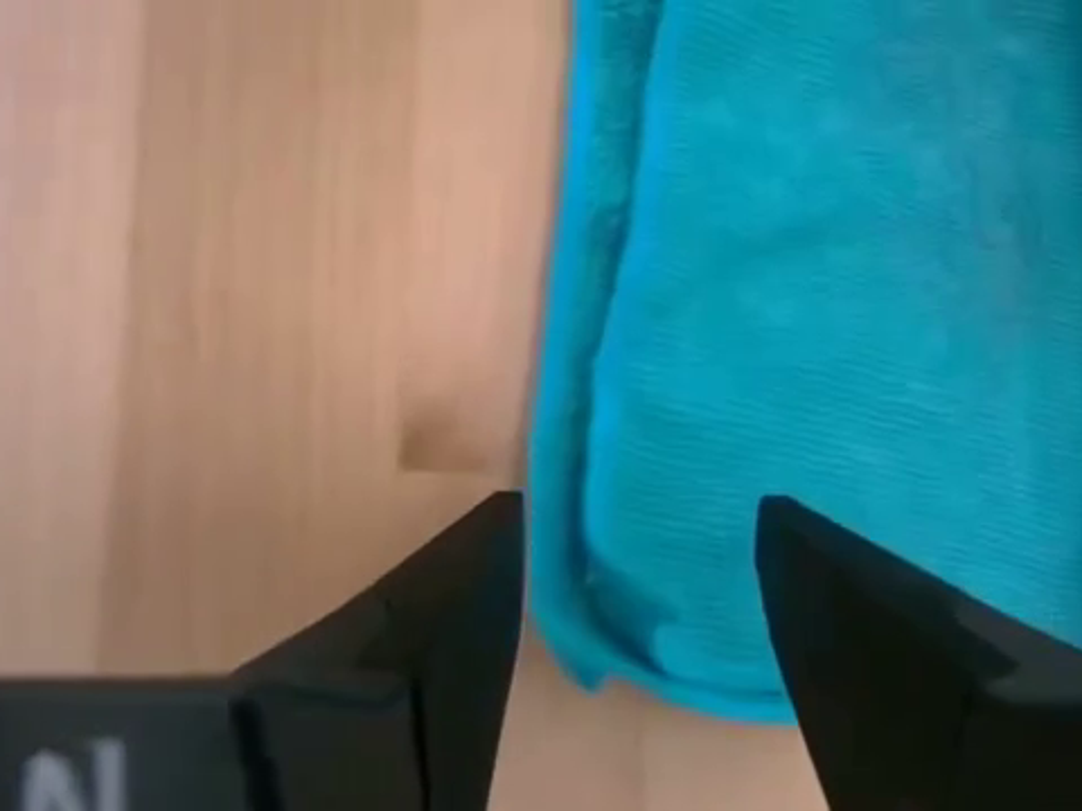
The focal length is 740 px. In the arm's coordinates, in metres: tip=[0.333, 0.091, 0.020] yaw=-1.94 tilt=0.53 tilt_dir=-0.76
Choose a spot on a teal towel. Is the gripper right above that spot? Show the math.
Teal towel: at (868, 300)
Going straight down, the gripper lands at: (606, 525)
Error right in the image ≈ 0.059 m
Error up in the image ≈ 0.047 m
Image right, in the arm's axes = (cos(yaw), sin(yaw)) = (cos(-1.94), sin(-1.94)) = (-0.361, -0.933)
Image up, in the arm's axes = (-sin(yaw), cos(yaw)) = (0.933, -0.361)
Move = error right * image right + error up * image up = 0.059 * (-0.361, -0.933) + 0.047 * (0.933, -0.361) = (0.023, -0.072) m
Target = tip + move = (0.333, 0.091) + (0.023, -0.072) = (0.356, 0.019) m
Distance to move = sqrt(0.023^2 + (-0.072)^2) = 0.076 m
Lined up (within 0.02 m)? 0.076 >= 0.02, so no
